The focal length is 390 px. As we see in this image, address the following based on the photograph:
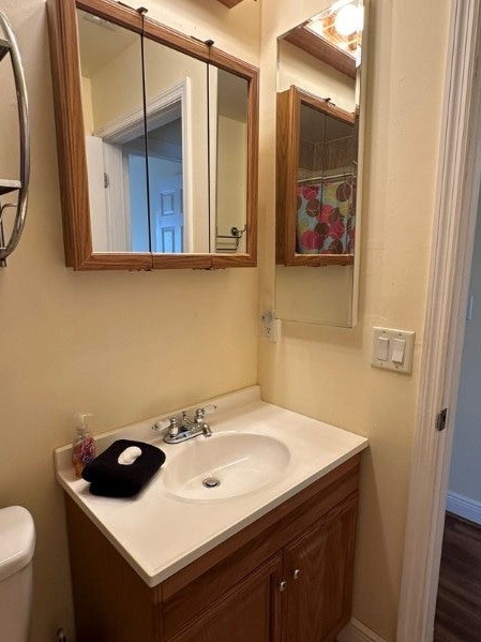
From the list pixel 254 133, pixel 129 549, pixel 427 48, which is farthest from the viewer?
pixel 254 133

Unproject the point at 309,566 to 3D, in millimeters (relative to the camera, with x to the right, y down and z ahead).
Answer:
(205, 737, 1148)

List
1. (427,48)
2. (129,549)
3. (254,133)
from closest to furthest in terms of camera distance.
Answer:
(129,549), (427,48), (254,133)

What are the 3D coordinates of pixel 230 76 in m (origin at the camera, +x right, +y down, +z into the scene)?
(-0.03, -0.80, 1.28)

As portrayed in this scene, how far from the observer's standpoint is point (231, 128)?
131 centimetres

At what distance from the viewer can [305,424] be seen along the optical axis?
140 centimetres

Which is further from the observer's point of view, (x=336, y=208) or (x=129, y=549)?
(x=336, y=208)

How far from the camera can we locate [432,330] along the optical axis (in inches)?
43.0

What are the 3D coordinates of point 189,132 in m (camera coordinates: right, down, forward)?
(-0.16, -0.60, 1.23)

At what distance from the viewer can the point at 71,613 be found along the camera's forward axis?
116 centimetres

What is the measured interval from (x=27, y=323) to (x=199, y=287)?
1.88 ft

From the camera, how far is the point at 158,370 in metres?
1.29

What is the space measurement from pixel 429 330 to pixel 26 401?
1122 mm

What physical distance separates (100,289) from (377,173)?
90 centimetres

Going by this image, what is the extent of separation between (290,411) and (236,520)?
2.22 ft

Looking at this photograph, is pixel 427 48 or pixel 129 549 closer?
pixel 129 549

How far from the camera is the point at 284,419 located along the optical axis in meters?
1.45

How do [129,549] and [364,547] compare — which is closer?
[129,549]

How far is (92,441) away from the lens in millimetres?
1090

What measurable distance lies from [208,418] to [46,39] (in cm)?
122

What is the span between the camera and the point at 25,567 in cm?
84

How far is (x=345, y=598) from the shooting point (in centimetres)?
135

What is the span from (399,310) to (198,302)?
662mm
